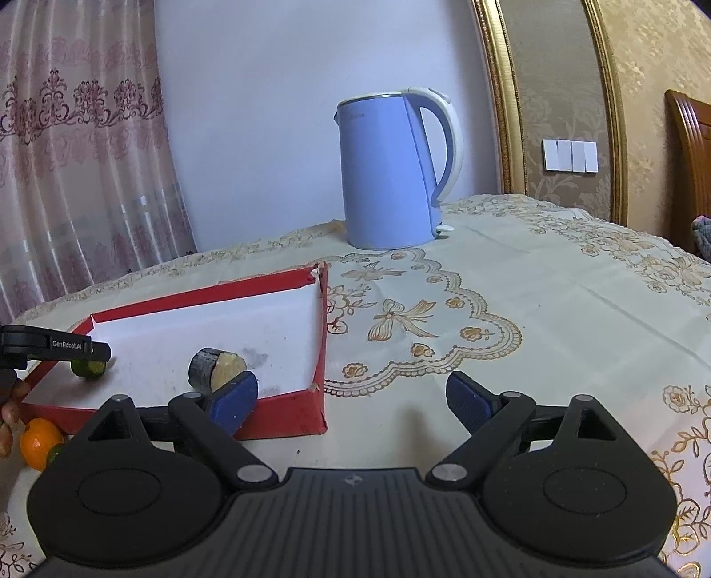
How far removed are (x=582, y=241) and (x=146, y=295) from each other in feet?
2.221

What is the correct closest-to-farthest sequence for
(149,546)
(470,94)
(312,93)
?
(149,546) < (470,94) < (312,93)

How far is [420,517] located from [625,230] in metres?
0.598

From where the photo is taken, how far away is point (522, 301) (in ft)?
0.932

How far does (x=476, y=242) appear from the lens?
0.447 metres

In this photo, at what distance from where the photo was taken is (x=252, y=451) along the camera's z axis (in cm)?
17.7

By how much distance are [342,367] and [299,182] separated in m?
1.006

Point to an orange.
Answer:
(37, 442)

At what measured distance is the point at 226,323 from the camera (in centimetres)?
32.8

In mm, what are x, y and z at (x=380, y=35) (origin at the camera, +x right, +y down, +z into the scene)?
(88, -823, 815)

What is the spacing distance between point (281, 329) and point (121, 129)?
4.127ft

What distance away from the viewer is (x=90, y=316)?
0.334 meters

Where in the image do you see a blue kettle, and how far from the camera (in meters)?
(391, 169), 0.441 meters

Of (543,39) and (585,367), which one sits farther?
(543,39)

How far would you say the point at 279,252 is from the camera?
1.818 feet

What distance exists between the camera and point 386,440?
173 millimetres

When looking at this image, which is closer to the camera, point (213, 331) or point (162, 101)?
point (213, 331)

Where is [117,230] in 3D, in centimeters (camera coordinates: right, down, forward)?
(-87.8, -24.4, 100.2)

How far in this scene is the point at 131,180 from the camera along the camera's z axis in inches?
41.15
